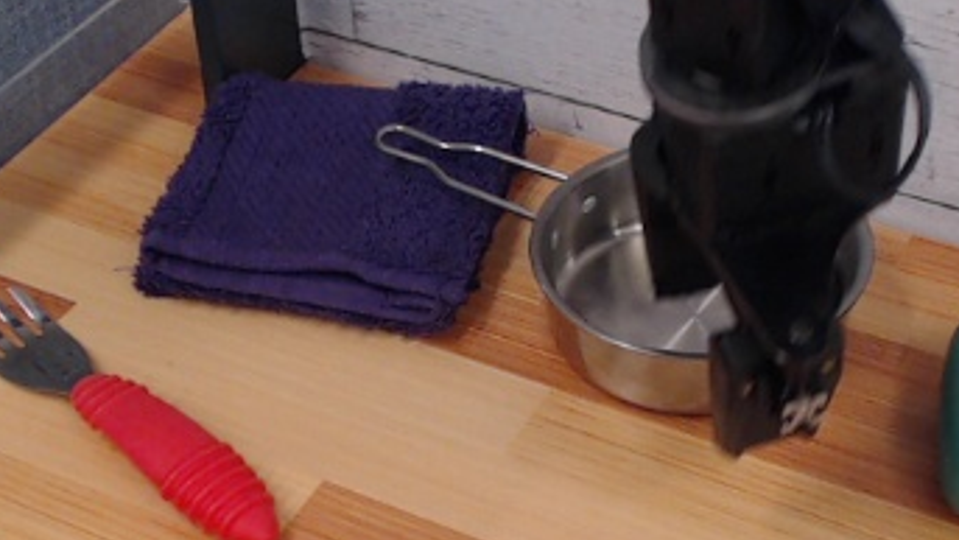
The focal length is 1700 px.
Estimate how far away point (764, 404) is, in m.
0.400
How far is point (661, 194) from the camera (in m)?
0.429
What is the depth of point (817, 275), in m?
0.380
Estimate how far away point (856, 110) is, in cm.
36.5
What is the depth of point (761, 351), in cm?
38.7
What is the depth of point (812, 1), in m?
0.327
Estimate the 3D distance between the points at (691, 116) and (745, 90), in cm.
1.2
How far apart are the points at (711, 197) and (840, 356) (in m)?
0.050
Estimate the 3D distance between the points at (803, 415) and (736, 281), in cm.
3.5
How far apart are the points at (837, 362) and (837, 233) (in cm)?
3.0
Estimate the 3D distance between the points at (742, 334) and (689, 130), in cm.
5.0
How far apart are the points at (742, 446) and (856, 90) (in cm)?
9.9
